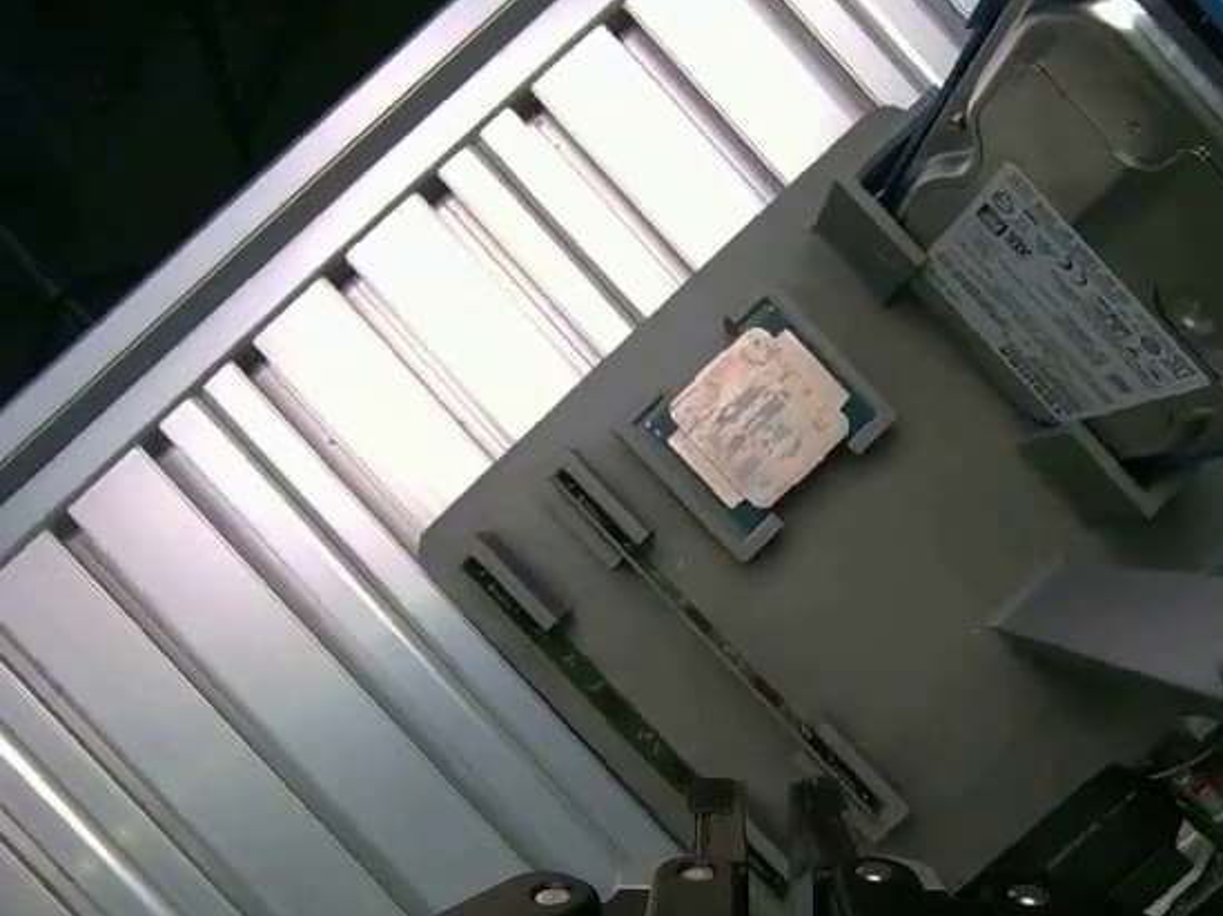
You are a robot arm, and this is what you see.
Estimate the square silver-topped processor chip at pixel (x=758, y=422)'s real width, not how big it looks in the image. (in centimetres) 4.9cm
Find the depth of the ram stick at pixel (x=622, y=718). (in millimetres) 272mm
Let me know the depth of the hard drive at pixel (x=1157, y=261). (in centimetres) 16.2cm
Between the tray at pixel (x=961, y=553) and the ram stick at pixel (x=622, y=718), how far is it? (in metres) 0.117m
